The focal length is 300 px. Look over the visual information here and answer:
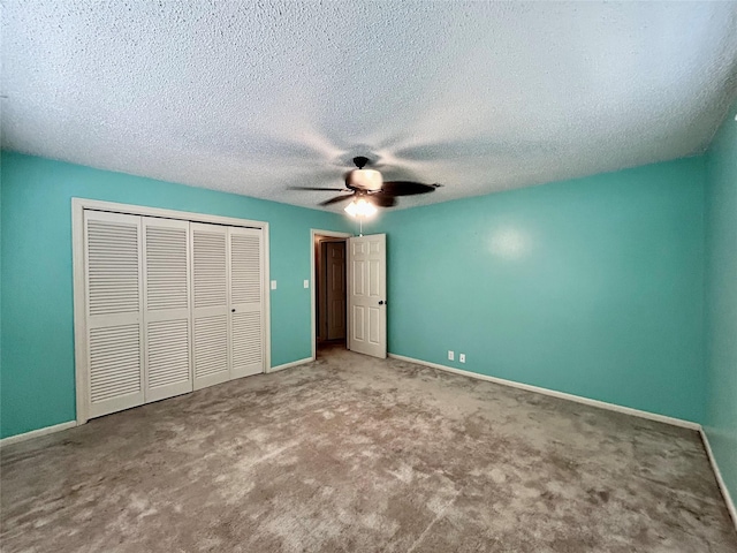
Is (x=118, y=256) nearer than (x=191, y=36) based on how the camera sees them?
No

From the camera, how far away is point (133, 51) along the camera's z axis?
1.29 metres

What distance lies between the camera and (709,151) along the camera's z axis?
2.31m

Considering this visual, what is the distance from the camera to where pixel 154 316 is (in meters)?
3.08

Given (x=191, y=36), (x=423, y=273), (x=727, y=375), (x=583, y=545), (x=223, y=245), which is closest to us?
(x=191, y=36)

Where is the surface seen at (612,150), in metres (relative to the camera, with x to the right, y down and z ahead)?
(1.92, -0.99, 2.36)

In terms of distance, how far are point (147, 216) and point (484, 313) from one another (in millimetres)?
3902

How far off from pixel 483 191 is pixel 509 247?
0.73 metres

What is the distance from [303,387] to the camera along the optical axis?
3.48 metres

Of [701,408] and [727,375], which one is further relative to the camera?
[701,408]

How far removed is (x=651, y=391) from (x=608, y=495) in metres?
1.47

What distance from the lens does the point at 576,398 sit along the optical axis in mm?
3104

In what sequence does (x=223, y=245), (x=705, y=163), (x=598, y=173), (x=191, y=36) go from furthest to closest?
(x=223, y=245) → (x=598, y=173) → (x=705, y=163) → (x=191, y=36)

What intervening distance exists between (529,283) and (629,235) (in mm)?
979

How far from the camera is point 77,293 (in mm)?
2621

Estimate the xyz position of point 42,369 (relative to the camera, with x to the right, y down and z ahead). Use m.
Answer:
(-2.70, 0.77, 2.48)

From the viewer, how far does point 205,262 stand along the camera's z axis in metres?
3.46

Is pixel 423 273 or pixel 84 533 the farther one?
pixel 423 273

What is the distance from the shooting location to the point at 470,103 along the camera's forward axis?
1671 millimetres

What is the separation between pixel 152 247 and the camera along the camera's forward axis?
3.05 m

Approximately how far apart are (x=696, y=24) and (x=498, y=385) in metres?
3.33

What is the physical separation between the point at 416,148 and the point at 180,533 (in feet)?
9.03

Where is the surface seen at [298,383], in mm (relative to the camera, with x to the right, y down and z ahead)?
(-845, 1292, 3635)
